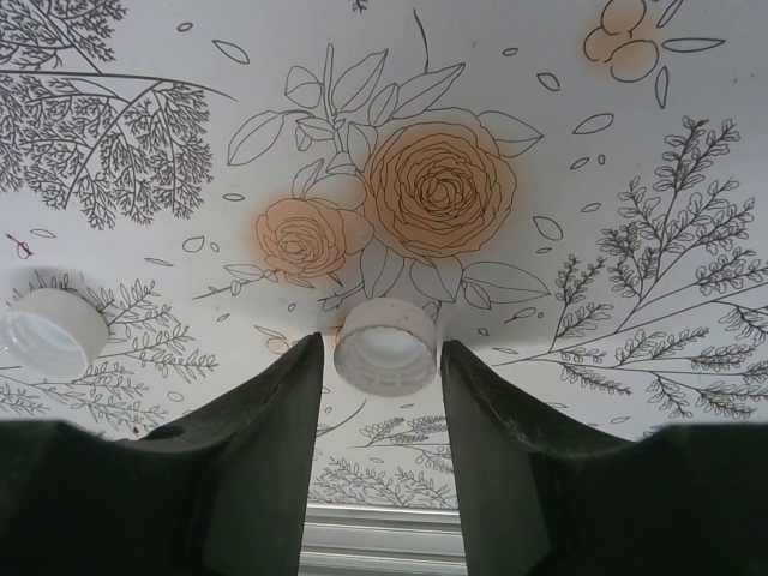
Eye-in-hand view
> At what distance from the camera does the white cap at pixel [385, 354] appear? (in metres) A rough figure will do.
about 0.15 m
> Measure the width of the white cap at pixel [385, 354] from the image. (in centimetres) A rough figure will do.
about 3 cm
